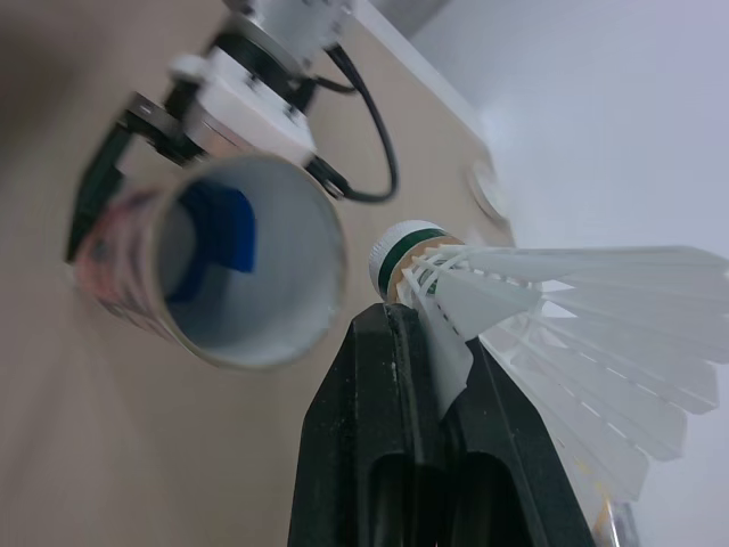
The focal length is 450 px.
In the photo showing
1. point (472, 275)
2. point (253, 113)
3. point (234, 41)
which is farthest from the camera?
point (234, 41)

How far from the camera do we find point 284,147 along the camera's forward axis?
0.184 m

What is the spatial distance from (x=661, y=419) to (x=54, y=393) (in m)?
0.239

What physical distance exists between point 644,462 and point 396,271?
0.230 feet

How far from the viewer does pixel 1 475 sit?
0.182 metres

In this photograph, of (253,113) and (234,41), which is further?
(234,41)

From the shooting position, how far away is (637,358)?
9.9 cm

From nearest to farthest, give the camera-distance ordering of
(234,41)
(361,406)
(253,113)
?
(361,406), (253,113), (234,41)

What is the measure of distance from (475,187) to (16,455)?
68.8 cm

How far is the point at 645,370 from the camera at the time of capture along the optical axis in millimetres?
99

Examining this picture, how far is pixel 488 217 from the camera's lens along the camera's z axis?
75.7cm

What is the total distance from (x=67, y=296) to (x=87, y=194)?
0.060 meters

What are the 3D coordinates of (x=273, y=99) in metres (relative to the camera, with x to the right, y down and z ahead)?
(-0.040, -0.076, 0.193)

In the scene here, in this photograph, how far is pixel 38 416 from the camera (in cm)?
19.8

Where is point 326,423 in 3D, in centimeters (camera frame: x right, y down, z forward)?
(-0.6, 2.1, 6.2)

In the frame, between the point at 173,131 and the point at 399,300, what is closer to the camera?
the point at 399,300

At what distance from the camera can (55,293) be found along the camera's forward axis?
8.78 inches

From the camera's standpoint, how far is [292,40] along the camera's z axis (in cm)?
22.6

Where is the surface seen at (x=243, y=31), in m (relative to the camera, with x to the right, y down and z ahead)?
(-0.061, -0.122, 0.221)

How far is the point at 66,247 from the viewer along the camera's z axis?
0.724ft

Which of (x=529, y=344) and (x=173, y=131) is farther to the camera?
(x=173, y=131)
